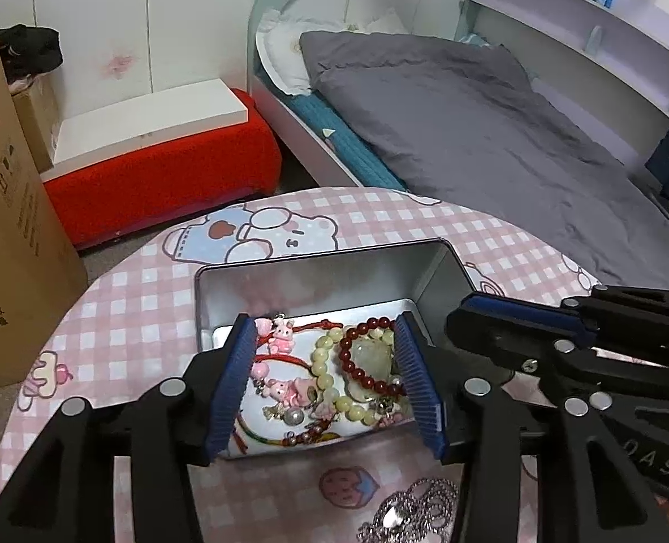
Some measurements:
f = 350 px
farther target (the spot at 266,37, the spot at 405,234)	the spot at 266,37
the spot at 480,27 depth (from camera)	1409 millimeters
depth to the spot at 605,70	920 millimeters
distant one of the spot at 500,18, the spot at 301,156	the spot at 500,18
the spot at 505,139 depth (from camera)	851 millimeters
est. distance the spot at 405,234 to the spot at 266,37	1102 millimeters
